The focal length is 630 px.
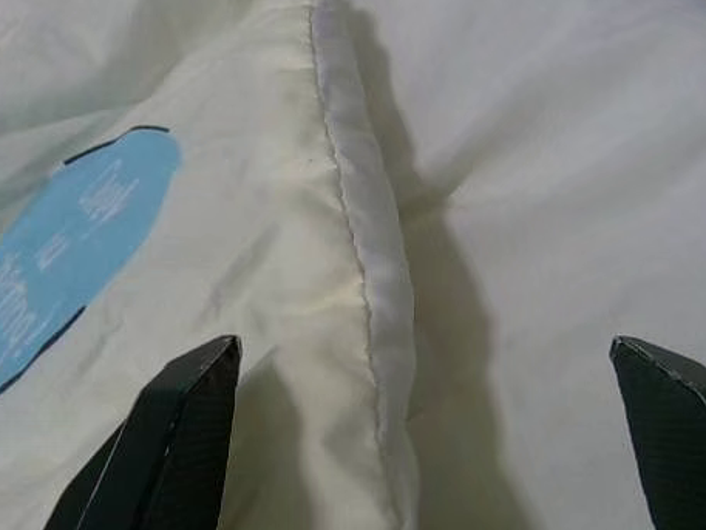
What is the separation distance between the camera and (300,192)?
143mm

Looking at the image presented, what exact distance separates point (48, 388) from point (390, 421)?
9.2 centimetres

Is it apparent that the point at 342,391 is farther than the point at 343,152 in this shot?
No

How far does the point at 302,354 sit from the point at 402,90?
134mm

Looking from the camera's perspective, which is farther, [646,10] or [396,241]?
[646,10]

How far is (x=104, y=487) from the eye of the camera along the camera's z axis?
0.240ft

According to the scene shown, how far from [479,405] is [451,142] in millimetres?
87

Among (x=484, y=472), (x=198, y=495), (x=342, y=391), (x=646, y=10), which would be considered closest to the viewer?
(x=198, y=495)

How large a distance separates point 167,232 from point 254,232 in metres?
0.033

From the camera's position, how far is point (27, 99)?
0.239m

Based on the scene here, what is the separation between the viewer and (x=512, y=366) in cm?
15.4

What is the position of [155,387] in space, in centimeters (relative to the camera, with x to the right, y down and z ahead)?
(-2.8, 1.7, 8.8)

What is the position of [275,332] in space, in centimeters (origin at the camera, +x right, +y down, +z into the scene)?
(-1.5, 1.3, 12.5)

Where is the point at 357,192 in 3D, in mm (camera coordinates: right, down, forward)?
(1, -17, 141)

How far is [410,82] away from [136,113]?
0.326 feet

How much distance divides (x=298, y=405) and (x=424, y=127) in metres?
0.125

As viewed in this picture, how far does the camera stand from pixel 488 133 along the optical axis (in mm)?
193

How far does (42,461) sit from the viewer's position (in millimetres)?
135

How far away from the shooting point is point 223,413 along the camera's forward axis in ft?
0.319

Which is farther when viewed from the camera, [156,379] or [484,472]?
[484,472]

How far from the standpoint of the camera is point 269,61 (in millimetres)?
189

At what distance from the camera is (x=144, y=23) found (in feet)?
0.774

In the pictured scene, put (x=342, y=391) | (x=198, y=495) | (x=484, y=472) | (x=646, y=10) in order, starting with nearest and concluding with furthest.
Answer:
(x=198, y=495)
(x=342, y=391)
(x=484, y=472)
(x=646, y=10)
